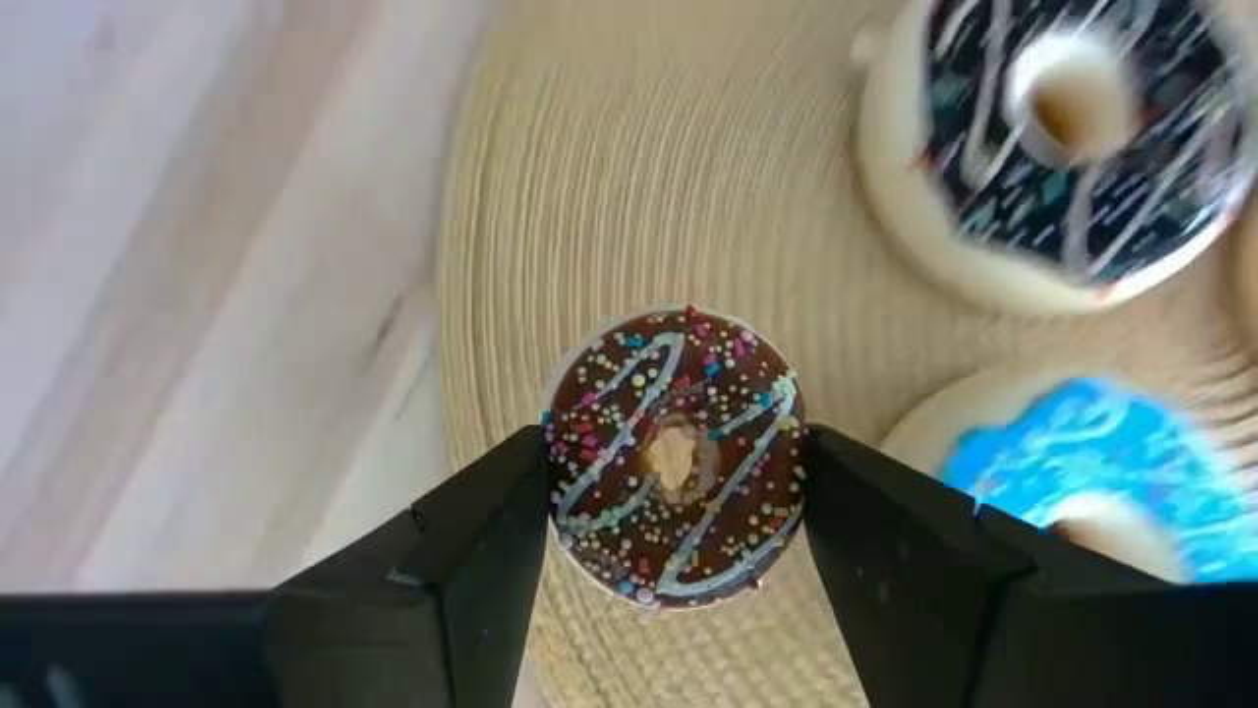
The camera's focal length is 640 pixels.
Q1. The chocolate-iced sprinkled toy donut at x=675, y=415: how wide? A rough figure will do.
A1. Close to 38 millimeters.

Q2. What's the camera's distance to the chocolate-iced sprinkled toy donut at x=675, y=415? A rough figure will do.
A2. About 97 millimeters from the camera.

